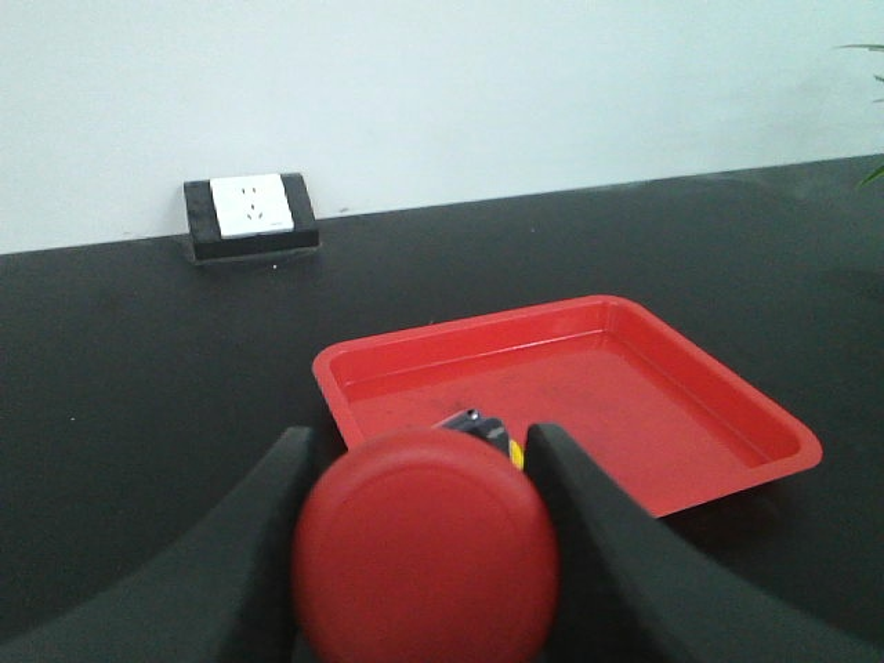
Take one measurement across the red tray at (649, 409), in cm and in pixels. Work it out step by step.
Real span: about 37.5 cm
Endpoints: (350, 341), (820, 448)
Span in the image = sqrt((820 - 350)^2 + (448 - 341)^2) = 482 px
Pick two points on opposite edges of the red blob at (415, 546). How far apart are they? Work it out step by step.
Real span: about 3.2 cm
Endpoints: (293, 546), (555, 546)
Span in the image = 555 - 293 = 262 px
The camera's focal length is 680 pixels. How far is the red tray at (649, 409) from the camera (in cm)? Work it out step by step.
Depth = focal length * real span / span in the image = 680 * 37.5 / 482 = 52.9 cm
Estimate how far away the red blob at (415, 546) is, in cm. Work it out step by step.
Depth = focal length * real span / span in the image = 680 * 3.2 / 262 = 8.3 cm
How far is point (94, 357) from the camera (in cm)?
62.8
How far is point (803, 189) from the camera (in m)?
1.11
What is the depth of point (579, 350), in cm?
66.1
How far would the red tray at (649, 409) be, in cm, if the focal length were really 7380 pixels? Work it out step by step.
Depth = focal length * real span / span in the image = 7380 * 37.5 / 482 = 574.2 cm
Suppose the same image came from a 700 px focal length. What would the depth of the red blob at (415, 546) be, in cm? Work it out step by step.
Depth = focal length * real span / span in the image = 700 * 3.2 / 262 = 8.5 cm
